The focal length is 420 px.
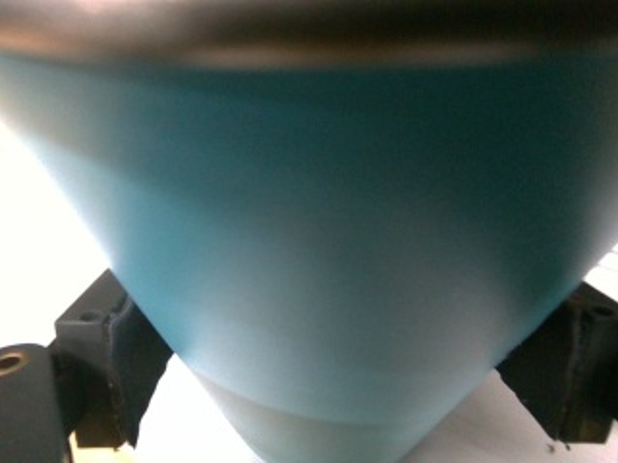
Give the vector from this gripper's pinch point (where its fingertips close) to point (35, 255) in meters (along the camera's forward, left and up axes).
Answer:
(0.065, 0.123, -0.004)

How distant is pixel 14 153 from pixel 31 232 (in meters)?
0.07

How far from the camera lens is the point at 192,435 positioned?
13.0 centimetres

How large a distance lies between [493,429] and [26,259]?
0.19 meters

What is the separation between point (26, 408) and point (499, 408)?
0.14 meters

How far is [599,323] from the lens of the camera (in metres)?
0.07

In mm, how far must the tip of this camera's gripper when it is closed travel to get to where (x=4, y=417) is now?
76

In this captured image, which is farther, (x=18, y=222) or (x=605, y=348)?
(x=18, y=222)

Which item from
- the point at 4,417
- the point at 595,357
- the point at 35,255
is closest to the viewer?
the point at 4,417

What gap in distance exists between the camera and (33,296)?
0.537 ft

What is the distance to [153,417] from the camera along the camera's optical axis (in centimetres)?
13.3

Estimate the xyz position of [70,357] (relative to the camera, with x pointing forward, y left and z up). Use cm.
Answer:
(6.6, 3.9, -2.1)

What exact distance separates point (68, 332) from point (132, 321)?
10 millimetres

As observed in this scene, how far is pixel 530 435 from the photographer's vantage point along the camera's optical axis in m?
0.13

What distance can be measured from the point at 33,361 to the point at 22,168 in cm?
20.1

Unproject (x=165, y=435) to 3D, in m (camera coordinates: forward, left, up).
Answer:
(0.130, 0.045, -0.064)

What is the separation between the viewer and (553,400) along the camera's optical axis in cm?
7.6

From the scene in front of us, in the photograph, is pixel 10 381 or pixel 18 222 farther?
pixel 18 222

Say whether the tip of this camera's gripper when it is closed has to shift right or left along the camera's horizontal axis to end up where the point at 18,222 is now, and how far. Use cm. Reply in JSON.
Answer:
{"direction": "left", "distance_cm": 14.0}

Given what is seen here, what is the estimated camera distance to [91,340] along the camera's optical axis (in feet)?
0.21

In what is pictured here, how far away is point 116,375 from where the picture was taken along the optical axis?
0.07 meters

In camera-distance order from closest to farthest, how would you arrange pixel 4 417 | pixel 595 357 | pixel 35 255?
pixel 4 417 < pixel 595 357 < pixel 35 255

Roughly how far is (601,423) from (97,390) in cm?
8.6

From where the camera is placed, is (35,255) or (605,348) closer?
(605,348)

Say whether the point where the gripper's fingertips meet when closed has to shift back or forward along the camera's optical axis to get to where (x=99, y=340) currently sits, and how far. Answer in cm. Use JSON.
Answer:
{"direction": "back", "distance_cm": 4.8}

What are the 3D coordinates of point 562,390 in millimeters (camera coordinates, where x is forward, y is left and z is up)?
(73, -43, -27)

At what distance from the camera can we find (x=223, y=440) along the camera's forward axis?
13.0 cm
